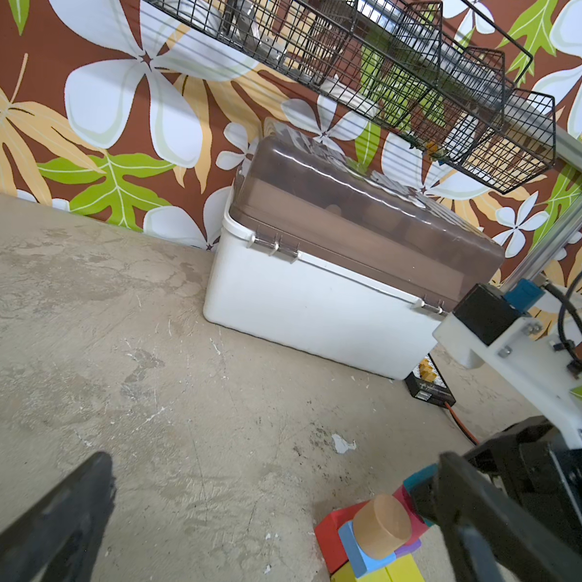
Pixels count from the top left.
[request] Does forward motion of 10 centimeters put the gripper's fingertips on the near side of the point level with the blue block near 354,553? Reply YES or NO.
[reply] NO
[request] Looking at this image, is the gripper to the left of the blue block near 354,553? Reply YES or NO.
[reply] YES
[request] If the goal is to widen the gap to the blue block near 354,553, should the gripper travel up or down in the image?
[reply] up
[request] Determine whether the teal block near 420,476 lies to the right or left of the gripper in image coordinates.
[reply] right
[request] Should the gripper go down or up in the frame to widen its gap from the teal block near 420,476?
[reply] up
